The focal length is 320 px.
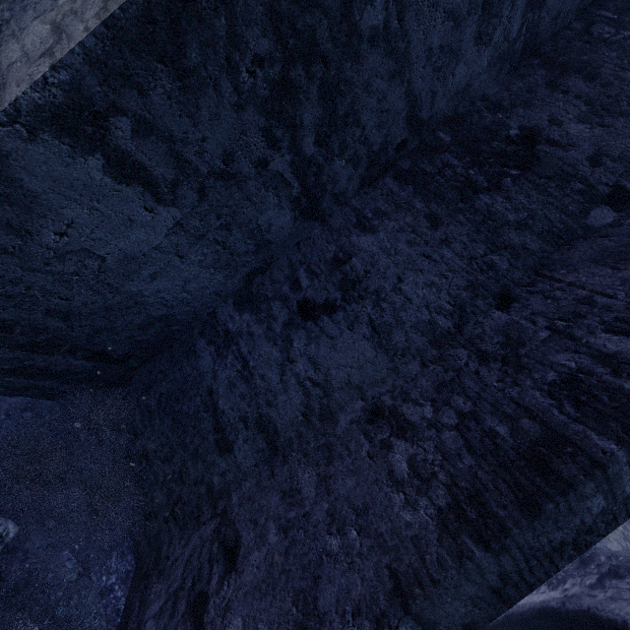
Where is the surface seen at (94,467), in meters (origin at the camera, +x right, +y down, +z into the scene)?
(-2.19, 1.51, 3.12)

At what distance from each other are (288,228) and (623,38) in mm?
4085

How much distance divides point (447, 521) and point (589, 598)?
19.8 ft

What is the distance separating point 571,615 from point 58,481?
7772 mm

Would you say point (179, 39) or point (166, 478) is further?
point (166, 478)

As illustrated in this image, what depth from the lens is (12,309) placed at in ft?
8.20

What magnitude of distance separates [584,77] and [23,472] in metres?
6.51

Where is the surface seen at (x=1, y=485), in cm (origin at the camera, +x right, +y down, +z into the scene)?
(-255, 139, 256)

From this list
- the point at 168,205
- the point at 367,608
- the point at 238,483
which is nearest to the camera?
the point at 367,608

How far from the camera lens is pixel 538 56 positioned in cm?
361

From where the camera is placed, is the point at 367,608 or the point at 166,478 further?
the point at 166,478

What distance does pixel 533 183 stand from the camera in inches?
123

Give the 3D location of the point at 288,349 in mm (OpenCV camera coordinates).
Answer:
(-281, 376, 3389)

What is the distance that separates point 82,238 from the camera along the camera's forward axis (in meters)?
2.39

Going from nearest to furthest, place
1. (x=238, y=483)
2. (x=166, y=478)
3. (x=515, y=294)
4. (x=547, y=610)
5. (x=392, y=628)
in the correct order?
(x=392, y=628), (x=515, y=294), (x=238, y=483), (x=166, y=478), (x=547, y=610)

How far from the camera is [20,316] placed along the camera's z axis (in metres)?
2.57

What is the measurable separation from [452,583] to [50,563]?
9.94ft

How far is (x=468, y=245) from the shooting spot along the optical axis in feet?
10.3

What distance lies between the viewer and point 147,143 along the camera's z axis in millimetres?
2164

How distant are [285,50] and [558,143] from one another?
112 inches

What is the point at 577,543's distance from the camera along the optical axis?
71.2 inches

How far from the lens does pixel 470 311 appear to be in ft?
9.60
